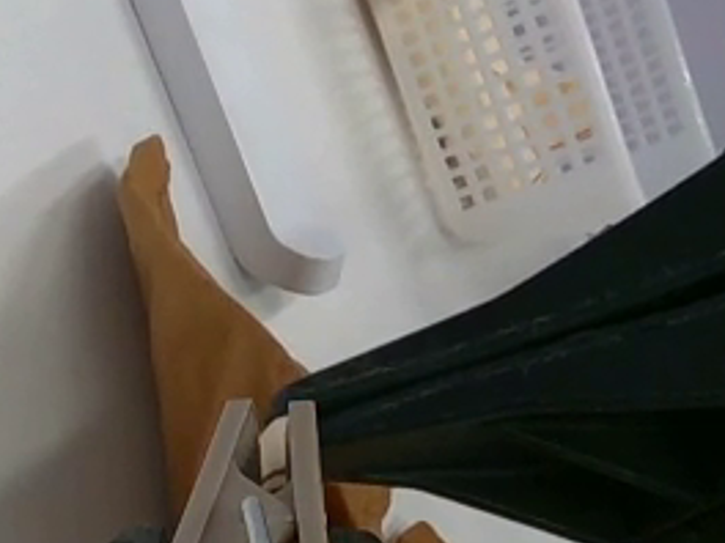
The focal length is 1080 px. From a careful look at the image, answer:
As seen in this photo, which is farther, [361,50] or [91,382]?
[361,50]

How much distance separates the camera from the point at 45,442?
274mm

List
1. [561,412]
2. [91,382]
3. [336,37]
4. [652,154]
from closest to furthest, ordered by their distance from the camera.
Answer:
[561,412] < [91,382] < [336,37] < [652,154]

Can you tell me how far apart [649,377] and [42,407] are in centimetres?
17.0

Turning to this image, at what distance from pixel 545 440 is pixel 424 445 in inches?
0.81

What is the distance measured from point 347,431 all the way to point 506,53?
1.184ft

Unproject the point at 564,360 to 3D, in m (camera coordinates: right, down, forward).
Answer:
(0.032, 0.015, 0.174)

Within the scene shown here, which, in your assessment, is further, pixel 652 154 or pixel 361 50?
pixel 652 154

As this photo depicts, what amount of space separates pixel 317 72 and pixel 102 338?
221mm

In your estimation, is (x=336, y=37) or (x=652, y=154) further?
(x=652, y=154)

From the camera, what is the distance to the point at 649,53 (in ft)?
2.348

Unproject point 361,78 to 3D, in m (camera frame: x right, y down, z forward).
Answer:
(-0.002, -0.091, 0.533)

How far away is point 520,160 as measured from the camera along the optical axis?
0.522m

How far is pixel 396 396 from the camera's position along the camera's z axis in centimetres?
18.1

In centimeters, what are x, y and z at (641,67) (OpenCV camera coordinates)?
(17.5, -12.7, 71.7)

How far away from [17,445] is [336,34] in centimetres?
31.2

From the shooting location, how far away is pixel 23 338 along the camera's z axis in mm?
281

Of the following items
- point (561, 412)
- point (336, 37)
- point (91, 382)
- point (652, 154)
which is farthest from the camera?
point (652, 154)

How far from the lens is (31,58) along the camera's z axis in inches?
12.70

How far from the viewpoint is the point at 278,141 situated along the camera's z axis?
39.9cm

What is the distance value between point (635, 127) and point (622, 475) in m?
0.557

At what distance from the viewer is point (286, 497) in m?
0.141

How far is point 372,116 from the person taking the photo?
0.532 metres
